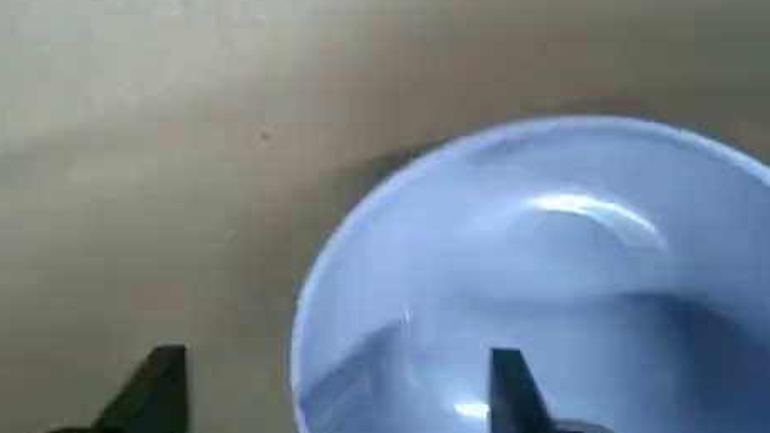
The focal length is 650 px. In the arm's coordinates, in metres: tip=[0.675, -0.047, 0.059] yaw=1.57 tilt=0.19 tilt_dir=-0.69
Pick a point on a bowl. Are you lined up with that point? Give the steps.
Bowl: pixel (686, 307)
Spot straight below the gripper: (359, 314)
Gap right in the picture ~ 0.092 m
Gap up in the picture ~ -0.001 m
Picture right, in the arm's axes = (cos(yaw), sin(yaw)) = (cos(1.57), sin(1.57)) = (0.001, 1.000)
Picture up, in the arm's axes = (-sin(yaw), cos(yaw)) = (-1.000, 0.001)
Move = gap right * picture right + gap up * picture up = 0.092 * (0.001, 1.000) + (-0.001) * (-1.000, 0.001) = (0.001, 0.092) m
New position = tip + move = (0.675, -0.047) + (0.001, 0.092) = (0.676, 0.045) m
Length of the move = sqrt(0.001**2 + 0.092**2) = 0.092 m
Lined up (within 0.02 m)? 0.092 >= 0.02, so no
